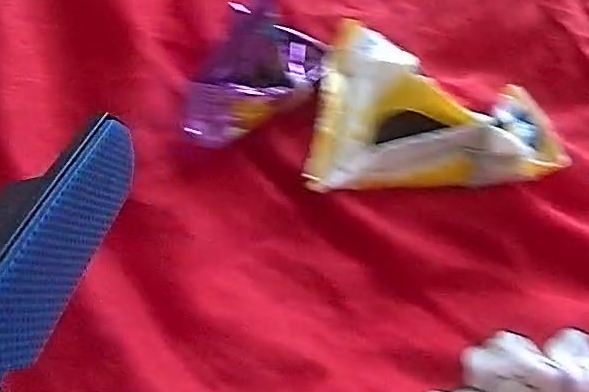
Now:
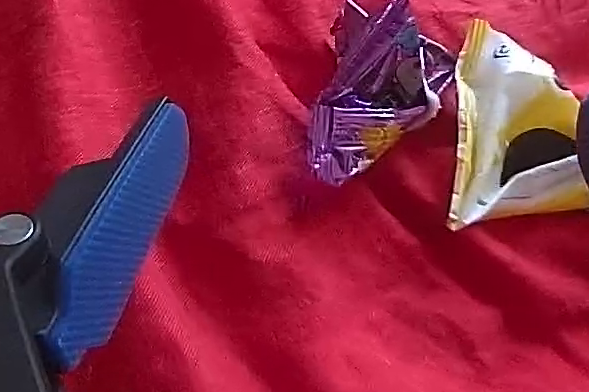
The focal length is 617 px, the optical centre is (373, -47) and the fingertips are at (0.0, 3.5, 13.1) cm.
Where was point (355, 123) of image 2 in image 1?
[226, 98]
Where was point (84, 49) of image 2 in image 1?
[22, 45]
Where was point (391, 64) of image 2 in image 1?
[262, 53]
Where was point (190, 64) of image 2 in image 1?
[102, 55]
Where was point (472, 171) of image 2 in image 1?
[337, 143]
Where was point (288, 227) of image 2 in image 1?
[173, 181]
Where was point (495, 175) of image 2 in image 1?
[357, 148]
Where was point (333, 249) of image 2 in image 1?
[213, 202]
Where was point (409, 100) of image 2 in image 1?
[276, 82]
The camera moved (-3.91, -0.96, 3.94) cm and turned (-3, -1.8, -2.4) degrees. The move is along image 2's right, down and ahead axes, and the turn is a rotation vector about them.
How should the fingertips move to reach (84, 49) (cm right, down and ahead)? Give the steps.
In image 1: (22, 45)
Lens distortion: too large to triangulate
Estimated depth ≈ 15.9 cm
Right of the camera ≈ -8.2 cm
Down from the camera ≈ 2.7 cm
From the fingertips = (right, down, depth) − fingertips = (-8.2, 2.7, 15.9) − (0.0, 3.5, 13.1) = (-8.2, -0.8, 2.8) cm
Between the fingers? no
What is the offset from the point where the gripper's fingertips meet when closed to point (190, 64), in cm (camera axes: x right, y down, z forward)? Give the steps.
In image 1: (102, 55)
Lens distortion: too large to triangulate
Estimated depth ≈ 16.7 cm
Right of the camera ≈ -5.2 cm
Down from the camera ≈ 3.2 cm
From the fingertips = (right, down, depth) − fingertips = (-5.2, 3.2, 16.7) − (0.0, 3.5, 13.1) = (-5.2, -0.3, 3.6) cm
Between the fingers? no
